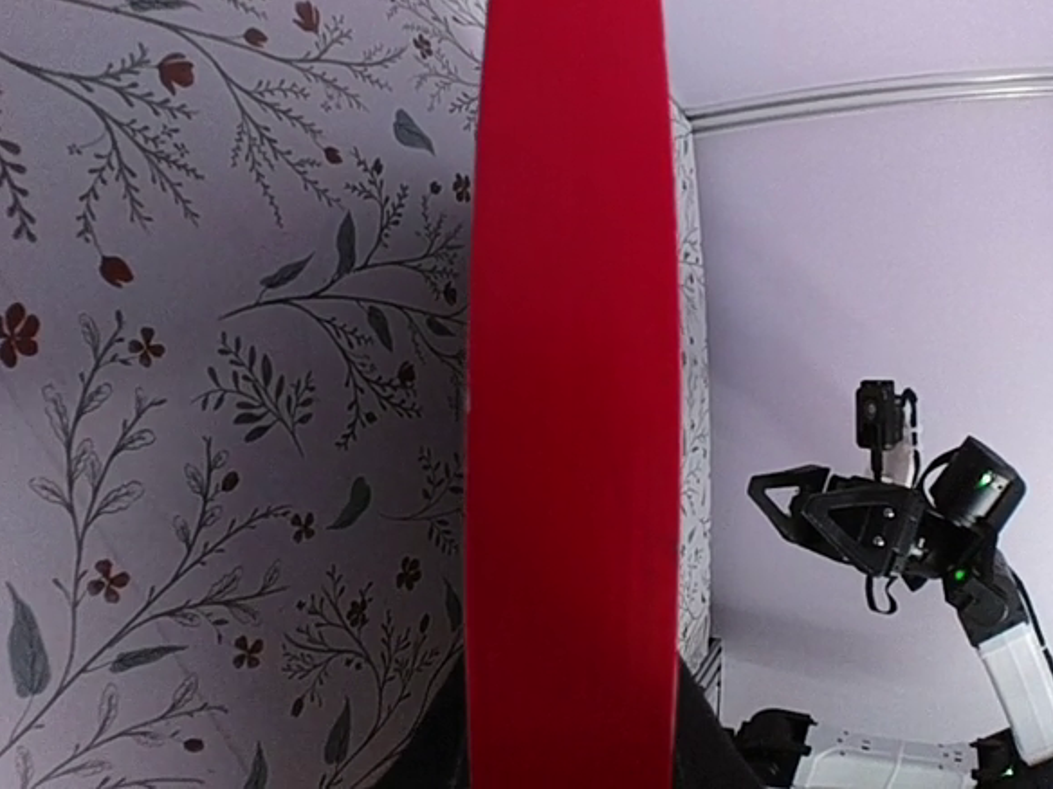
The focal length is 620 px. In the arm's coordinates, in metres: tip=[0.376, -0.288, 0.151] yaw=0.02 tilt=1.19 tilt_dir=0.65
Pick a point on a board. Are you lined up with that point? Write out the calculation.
Board: pixel (574, 334)
Spot straight below the gripper: (152, 539)
Gap right in the image ≈ -0.037 m, ignoring height (the point only appears right of the landing spot because of the viewpoint)
Gap up in the image ≈ 0.048 m
Image right, in the arm's axes = (cos(yaw), sin(yaw)) = (cos(0.02), sin(0.02)) = (1.000, 0.020)
Image up, in the arm's axes = (-sin(yaw), cos(yaw)) = (-0.020, 1.000)
Move = gap right × image right + gap up × image up = -0.037 × (1.000, 0.020) + 0.048 × (-0.020, 1.000) = (-0.038, 0.047) m
Target = tip + move = (0.376, -0.288) + (-0.038, 0.047) = (0.338, -0.241) m
Length of the move = √((-0.038)² + 0.047²) = 0.060 m
Lined up (within 0.02 m)? 0.060 ≥ 0.02, so no
